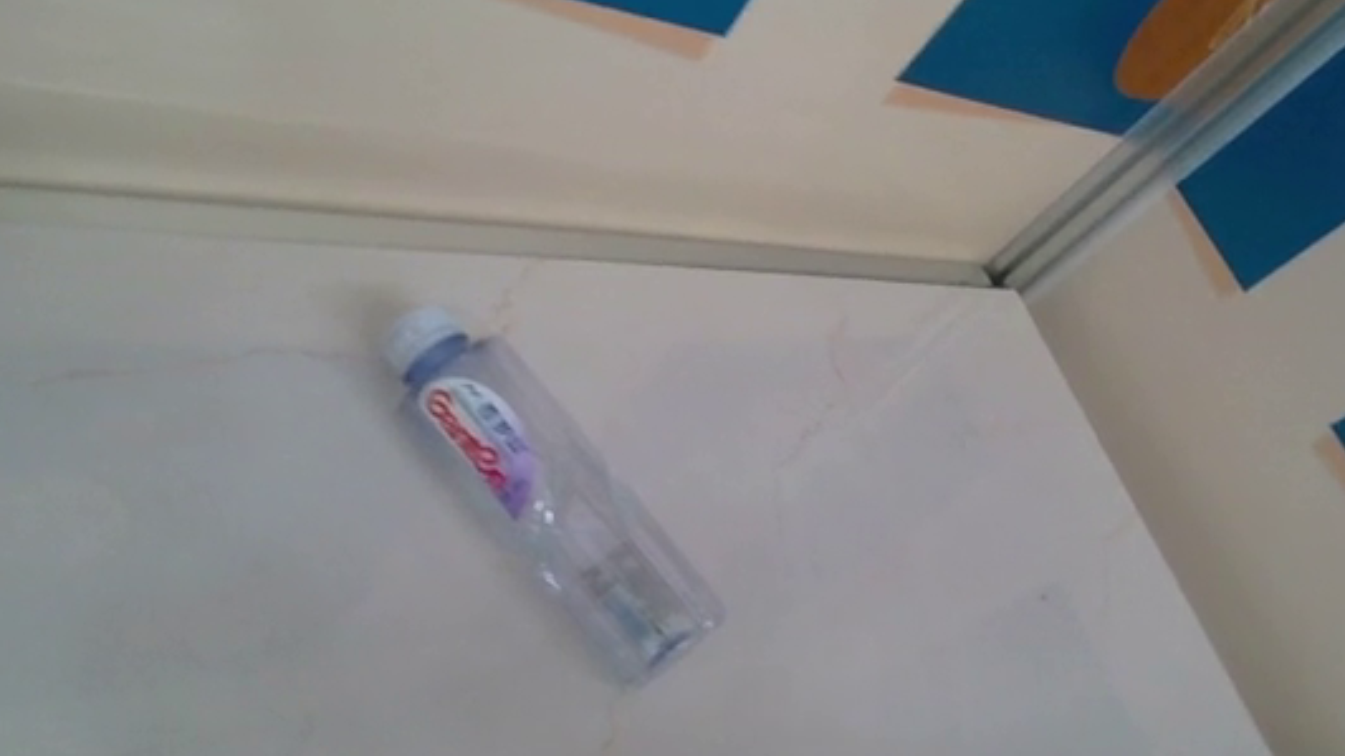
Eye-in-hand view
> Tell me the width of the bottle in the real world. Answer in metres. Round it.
I'd say 0.05 meters.
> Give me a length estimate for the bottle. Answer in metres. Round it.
It comes to about 0.18 meters.
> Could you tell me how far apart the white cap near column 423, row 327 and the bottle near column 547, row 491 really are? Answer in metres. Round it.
I get 0.09 meters.
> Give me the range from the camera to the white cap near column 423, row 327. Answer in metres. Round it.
0.41 meters from the camera.
